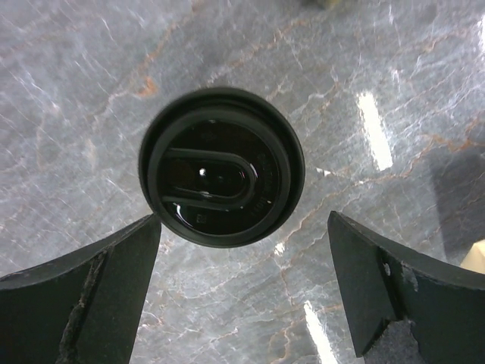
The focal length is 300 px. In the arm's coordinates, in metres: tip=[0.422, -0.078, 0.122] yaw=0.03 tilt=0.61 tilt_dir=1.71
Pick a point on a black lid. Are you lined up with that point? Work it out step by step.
Black lid: pixel (221, 167)
Where the gripper would land if lowered straight down: (244, 216)
Error right in the image ≈ -0.011 m
Error up in the image ≈ 0.026 m
Image right, in the arm's axes = (cos(yaw), sin(yaw)) = (cos(0.03), sin(0.03)) = (1.000, 0.030)
Image up, in the arm's axes = (-sin(yaw), cos(yaw)) = (-0.030, 1.000)
Move = error right × image right + error up × image up = -0.011 × (1.000, 0.030) + 0.026 × (-0.030, 1.000) = (-0.012, 0.026) m
Goal = tip + move = (0.422, -0.078) + (-0.012, 0.026) = (0.410, -0.052) m
Distance to move = √((-0.012)² + 0.026²) = 0.029 m
Lined up (within 0.02 m)? 0.029 ≥ 0.02, so no
